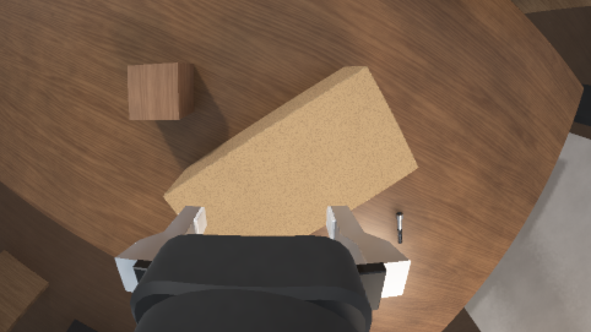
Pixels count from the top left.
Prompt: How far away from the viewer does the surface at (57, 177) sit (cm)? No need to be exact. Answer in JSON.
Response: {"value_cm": 29}

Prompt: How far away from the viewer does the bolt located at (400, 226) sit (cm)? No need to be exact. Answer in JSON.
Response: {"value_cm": 33}

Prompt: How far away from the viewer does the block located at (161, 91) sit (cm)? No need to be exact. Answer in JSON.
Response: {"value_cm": 22}

